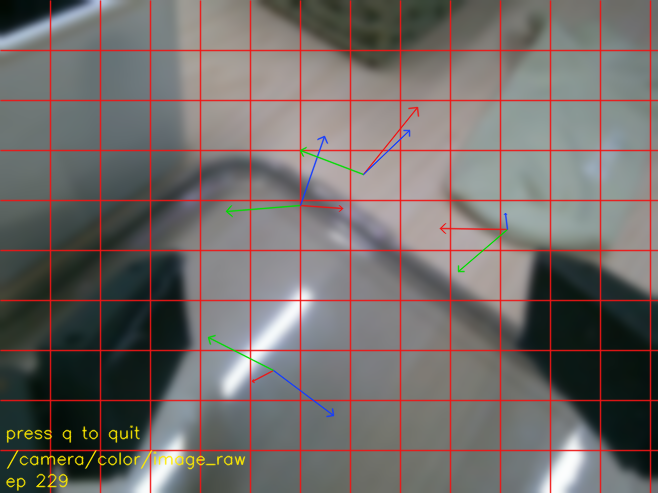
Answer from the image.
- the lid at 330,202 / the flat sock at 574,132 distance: 13.6 centimeters.
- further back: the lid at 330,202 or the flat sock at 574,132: The flat sock.
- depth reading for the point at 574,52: 25.2 centimeters.
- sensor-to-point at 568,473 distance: 13.6 centimeters.
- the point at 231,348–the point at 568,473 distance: 11.0 centimeters.
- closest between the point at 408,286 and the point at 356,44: The point at 408,286.
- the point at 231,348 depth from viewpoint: 14.1 centimeters.
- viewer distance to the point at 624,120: 23.5 centimeters.
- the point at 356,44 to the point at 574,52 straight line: 12.7 centimeters.
